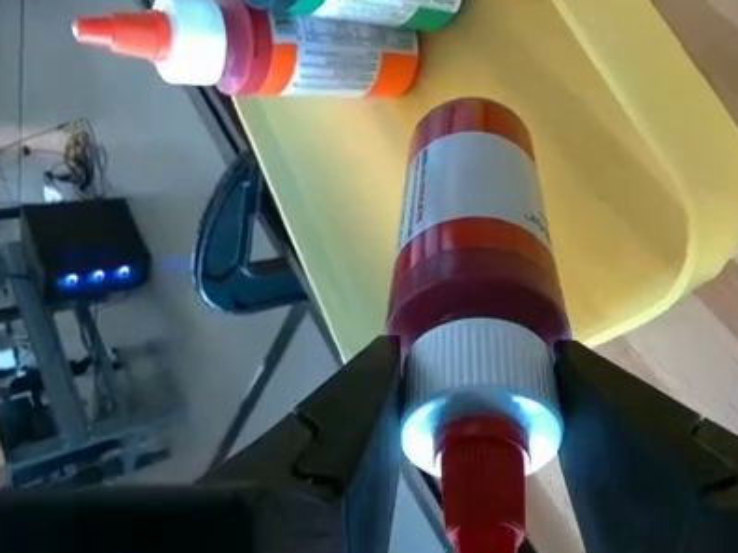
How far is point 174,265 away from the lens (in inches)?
118.40

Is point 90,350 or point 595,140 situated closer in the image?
point 595,140

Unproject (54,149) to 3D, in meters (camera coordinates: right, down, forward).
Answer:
(-2.054, -0.839, 4.188)

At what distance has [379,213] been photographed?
0.789 ft

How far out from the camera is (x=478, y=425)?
9.2 cm

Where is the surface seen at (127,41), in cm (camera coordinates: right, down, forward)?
(-7.2, -7.1, 18.9)

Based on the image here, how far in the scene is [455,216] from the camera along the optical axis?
0.396 ft

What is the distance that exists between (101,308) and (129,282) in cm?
78.0

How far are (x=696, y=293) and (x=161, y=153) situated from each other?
2983 mm

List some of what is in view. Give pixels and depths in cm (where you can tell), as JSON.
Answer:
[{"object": "yellow tray", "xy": [636, 131]}, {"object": "red food coloring bottle", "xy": [474, 205], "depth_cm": 12.2}]

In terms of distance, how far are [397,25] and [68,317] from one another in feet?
12.015

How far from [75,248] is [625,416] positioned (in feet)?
11.224

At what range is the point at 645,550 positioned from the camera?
6.8cm

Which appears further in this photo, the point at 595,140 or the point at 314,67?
the point at 314,67

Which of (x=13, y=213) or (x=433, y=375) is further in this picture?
(x=13, y=213)

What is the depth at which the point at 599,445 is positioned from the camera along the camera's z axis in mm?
80

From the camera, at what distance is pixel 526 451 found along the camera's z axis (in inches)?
3.64

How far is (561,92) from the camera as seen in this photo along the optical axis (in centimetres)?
19.2
